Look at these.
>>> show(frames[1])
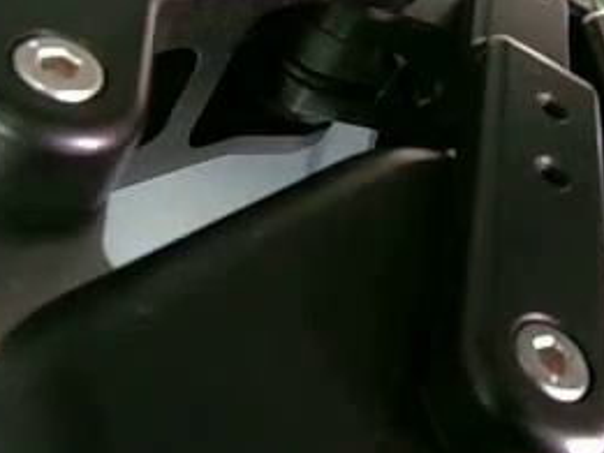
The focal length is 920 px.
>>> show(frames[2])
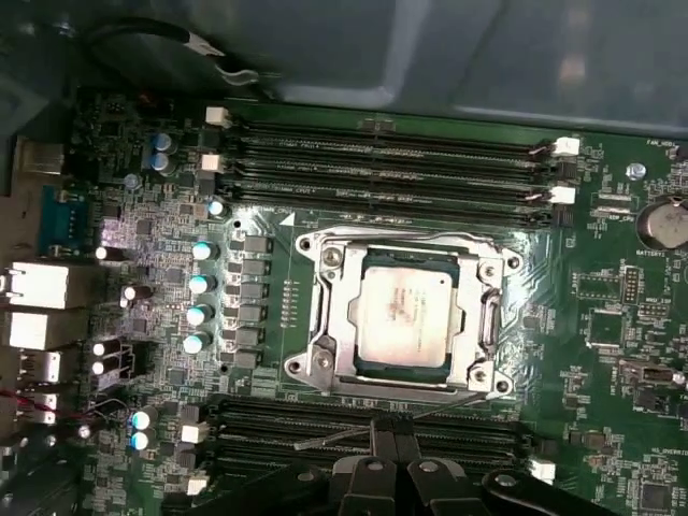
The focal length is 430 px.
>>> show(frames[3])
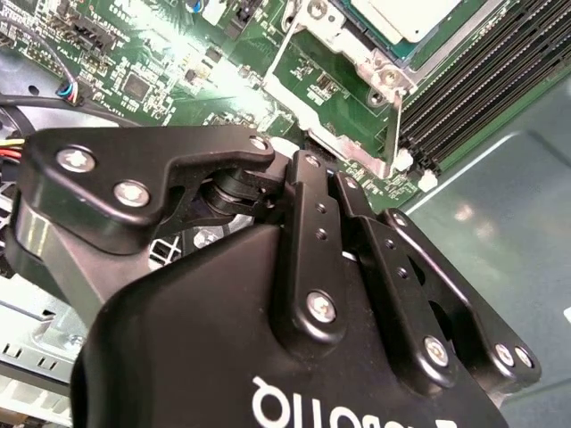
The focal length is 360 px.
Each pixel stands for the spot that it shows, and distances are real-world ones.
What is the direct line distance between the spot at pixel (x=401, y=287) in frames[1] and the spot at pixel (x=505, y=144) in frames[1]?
19mm
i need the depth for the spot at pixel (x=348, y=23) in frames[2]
136mm
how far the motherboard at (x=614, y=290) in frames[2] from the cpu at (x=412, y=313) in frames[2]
94mm
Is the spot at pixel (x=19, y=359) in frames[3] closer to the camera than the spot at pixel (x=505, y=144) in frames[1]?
No
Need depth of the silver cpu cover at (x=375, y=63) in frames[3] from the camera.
165mm
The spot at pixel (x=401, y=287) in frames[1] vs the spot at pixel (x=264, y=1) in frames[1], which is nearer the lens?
The spot at pixel (x=401, y=287) in frames[1]
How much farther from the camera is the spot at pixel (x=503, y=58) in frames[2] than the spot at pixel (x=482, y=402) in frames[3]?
62mm
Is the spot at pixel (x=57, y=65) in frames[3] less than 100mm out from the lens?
No
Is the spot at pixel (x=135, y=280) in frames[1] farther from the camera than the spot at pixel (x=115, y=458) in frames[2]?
No
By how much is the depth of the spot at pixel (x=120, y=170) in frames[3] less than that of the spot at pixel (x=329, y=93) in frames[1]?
39mm
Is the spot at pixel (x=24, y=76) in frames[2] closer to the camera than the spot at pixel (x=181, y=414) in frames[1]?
No
